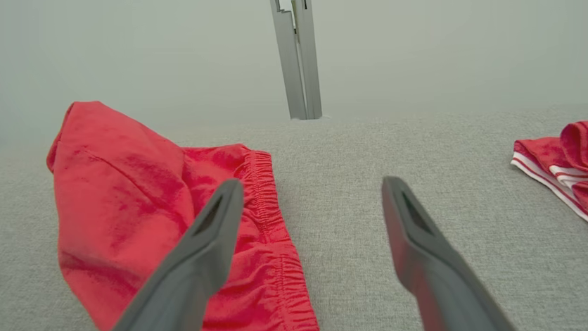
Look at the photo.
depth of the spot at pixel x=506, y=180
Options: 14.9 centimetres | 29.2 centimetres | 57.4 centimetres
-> 29.2 centimetres
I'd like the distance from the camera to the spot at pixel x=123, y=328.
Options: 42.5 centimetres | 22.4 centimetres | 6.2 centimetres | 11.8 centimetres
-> 6.2 centimetres
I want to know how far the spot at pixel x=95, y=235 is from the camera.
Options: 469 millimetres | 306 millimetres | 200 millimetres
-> 200 millimetres
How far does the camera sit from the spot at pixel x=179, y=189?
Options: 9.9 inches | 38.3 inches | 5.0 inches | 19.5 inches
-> 9.9 inches
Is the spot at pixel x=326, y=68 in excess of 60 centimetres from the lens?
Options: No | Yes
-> Yes
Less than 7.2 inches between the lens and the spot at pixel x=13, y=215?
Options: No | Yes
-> No
